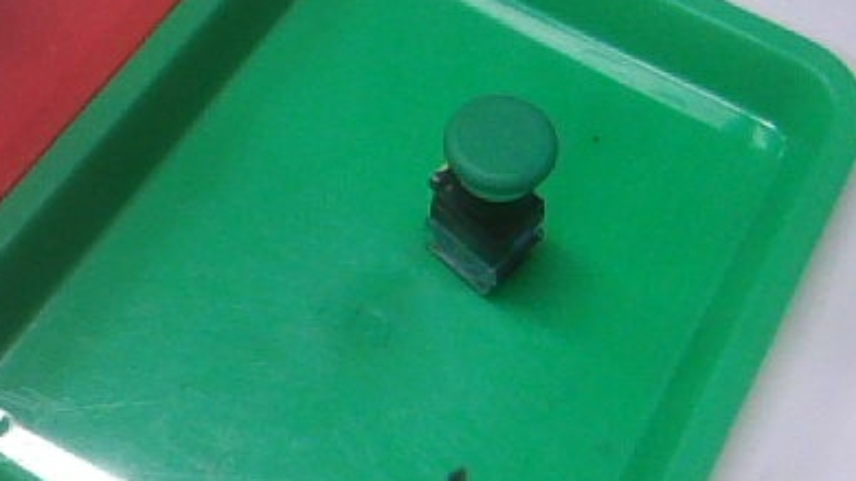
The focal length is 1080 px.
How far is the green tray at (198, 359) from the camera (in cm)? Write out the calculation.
Physical size ≈ 25.7 cm
Edge pixels: (51, 151), (709, 465)
Apparent size = √((709 - 51)² + (465 - 151)²) = 729 px
Distance from the camera = focal length × physical size / apparent size = 1080 × 25.7 / 729 = 38.1 cm
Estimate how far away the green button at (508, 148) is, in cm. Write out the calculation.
Physical size ≈ 3.6 cm
Edge pixels: (446, 148), (556, 148)
Apparent size = 556 - 446 = 110 px
Distance from the camera = focal length × physical size / apparent size = 1080 × 3.6 / 110 = 35.3 cm
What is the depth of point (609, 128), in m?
0.450
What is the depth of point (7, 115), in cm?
42.9
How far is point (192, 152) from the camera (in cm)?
43.0
